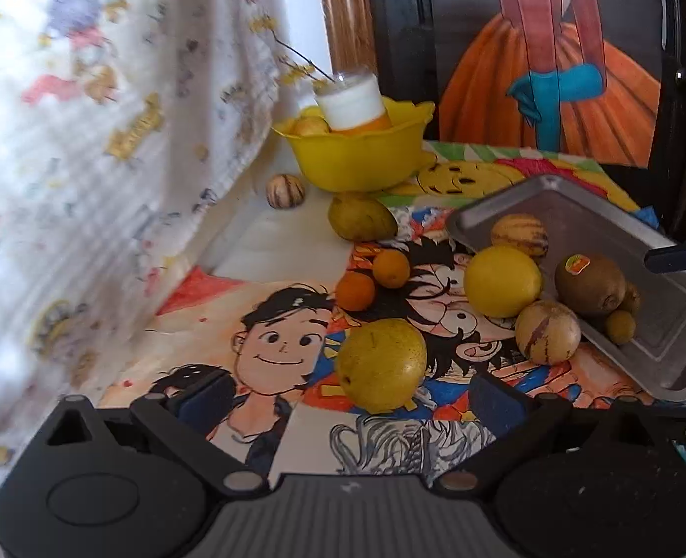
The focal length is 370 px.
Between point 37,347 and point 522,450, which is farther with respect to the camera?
point 37,347

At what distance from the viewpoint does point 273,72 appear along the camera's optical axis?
1.370ft

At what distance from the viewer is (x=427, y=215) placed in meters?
0.402

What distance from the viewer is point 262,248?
0.408 m

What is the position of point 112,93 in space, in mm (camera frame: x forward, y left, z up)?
(173, 143, 115)

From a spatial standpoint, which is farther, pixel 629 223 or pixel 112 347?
pixel 629 223

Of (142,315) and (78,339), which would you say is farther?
(142,315)

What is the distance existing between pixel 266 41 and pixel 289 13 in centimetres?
17.0

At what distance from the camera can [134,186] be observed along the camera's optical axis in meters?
0.211

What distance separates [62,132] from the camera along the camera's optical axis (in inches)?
5.65

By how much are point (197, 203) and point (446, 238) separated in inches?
10.04

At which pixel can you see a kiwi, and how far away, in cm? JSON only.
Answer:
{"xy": [590, 284], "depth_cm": 23.2}

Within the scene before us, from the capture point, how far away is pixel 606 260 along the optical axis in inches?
9.41

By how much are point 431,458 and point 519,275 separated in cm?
14.6

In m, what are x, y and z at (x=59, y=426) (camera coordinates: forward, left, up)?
(0.066, 0.072, -0.036)

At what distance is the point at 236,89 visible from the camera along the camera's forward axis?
349 millimetres

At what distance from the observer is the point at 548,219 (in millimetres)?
367

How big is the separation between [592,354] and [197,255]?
36.7 centimetres
